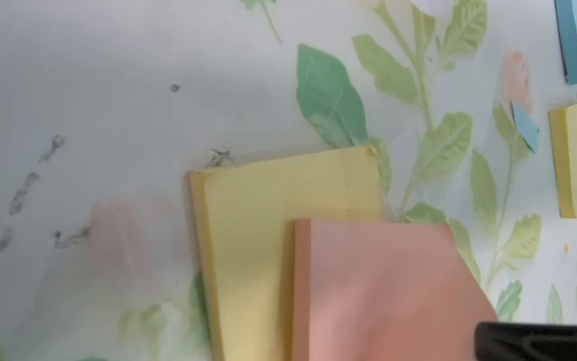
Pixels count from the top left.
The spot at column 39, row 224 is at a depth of 117 mm.
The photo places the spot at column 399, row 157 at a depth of 194 mm.
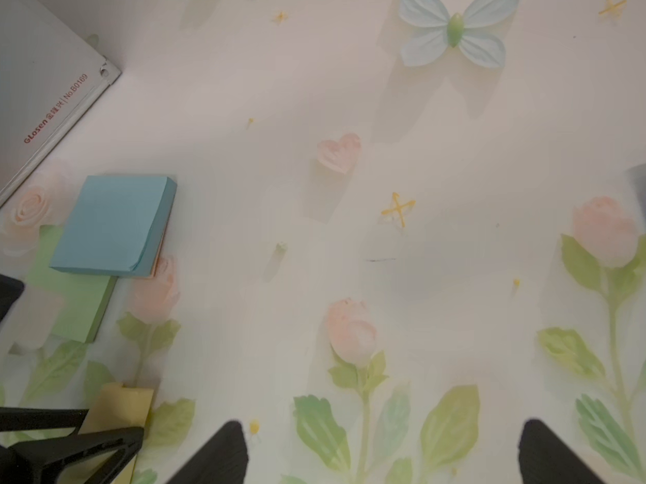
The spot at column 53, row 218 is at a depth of 355 mm.
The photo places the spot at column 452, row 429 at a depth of 216 mm.
